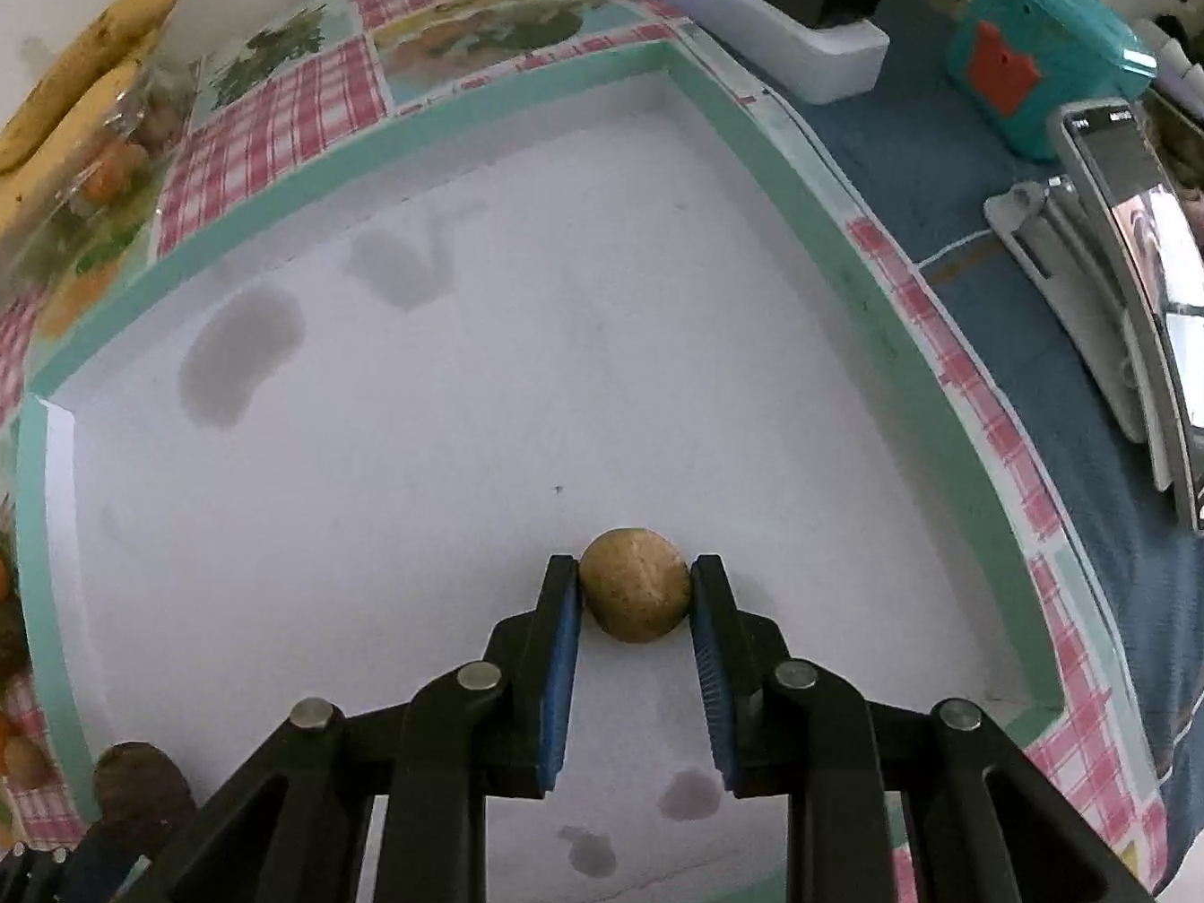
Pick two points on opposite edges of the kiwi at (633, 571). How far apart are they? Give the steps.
True size ≈ 2.5 cm
Opposite edges: (626, 528), (646, 643)
Apparent size = √((646 − 626)² + (643 − 528)²) = 117 px
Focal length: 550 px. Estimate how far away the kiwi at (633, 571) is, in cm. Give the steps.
Distance = focal length × true size / apparent size = 550 × 2.5 / 117 = 11.8 cm
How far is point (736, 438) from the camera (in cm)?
13.8
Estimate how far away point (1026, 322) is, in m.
0.153
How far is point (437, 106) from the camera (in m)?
0.143
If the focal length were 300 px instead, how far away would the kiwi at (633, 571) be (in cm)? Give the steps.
Distance = focal length × true size / apparent size = 300 × 2.5 / 117 = 6.4 cm
